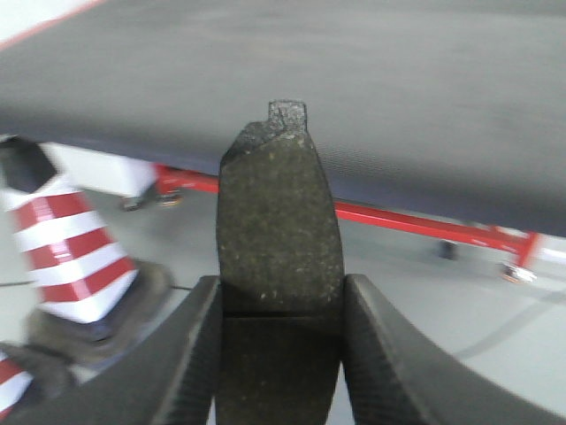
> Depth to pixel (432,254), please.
1.72 metres.
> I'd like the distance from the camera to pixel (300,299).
0.12 metres.
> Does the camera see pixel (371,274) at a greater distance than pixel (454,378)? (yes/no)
Yes.
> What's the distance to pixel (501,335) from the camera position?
1.44 metres.
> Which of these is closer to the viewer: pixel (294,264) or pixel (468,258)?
Pixel (294,264).
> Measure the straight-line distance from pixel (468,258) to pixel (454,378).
1.78 metres.
